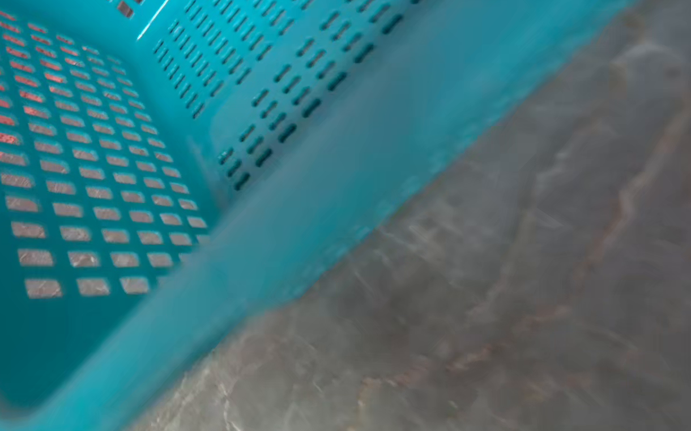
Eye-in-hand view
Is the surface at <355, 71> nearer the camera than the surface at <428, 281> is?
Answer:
Nope
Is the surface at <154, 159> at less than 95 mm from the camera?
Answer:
Nope
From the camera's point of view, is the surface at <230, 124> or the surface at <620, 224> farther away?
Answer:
Of the surface at <620, 224> and the surface at <230, 124>, the camera is farther from the surface at <230, 124>.
